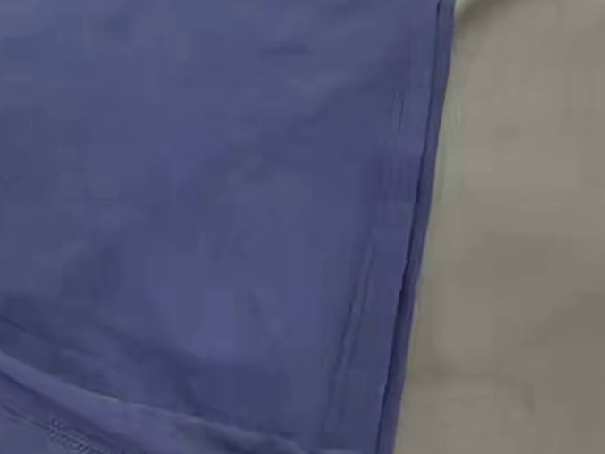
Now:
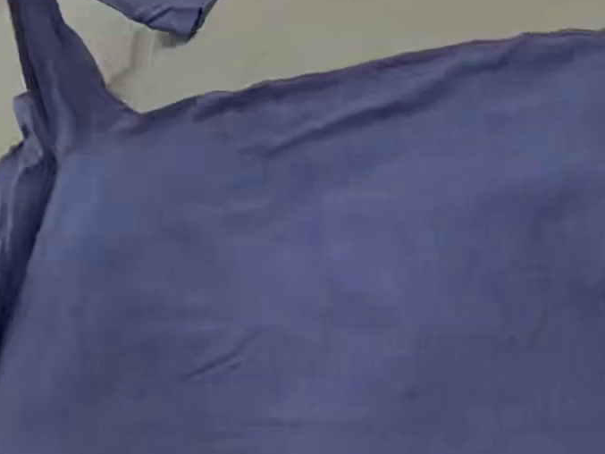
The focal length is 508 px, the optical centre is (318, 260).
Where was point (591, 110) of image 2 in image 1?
out of view
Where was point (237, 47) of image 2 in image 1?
out of view
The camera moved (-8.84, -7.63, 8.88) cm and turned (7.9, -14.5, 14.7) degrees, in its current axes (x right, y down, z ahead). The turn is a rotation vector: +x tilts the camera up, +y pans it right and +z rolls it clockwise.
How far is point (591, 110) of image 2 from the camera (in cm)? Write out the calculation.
In image 1: out of view, so can't triangulate
Depth by eye: about 22.1 cm
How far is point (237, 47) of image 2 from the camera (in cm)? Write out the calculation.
In image 1: out of view, so can't triangulate
Depth by eye: about 36.7 cm
